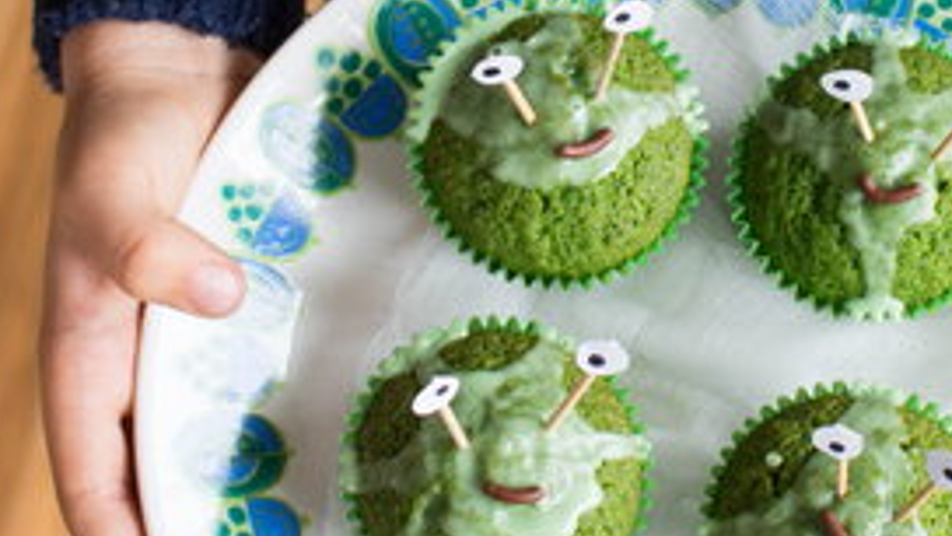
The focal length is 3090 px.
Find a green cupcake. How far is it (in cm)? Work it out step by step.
Position in the image: (495, 471)
Opposite edges: (344, 439), (645, 499)
Size in the image = √((645 − 344)² + (499 − 439)²) = 307 px
Real size ≈ 7.1 cm
Depth = focal length × real size ÷ size in the image = 3090 × 7.1 ÷ 307 = 71.5 cm
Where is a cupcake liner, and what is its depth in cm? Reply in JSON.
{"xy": [414, 359], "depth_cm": 72.2}
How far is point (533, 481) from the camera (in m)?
0.711
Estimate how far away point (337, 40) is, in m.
0.722
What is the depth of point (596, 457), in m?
0.712
